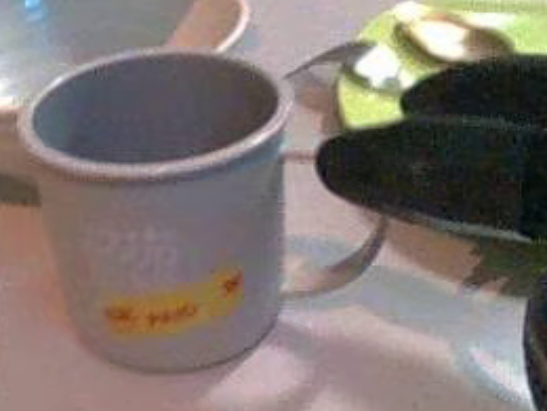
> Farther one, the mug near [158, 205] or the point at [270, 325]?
point at [270, 325]
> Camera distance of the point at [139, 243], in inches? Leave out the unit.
9.3
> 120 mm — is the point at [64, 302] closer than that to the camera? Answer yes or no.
No
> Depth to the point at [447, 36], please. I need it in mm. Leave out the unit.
436
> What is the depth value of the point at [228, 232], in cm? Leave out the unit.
24.3
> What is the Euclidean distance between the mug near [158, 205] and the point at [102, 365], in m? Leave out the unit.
0.063
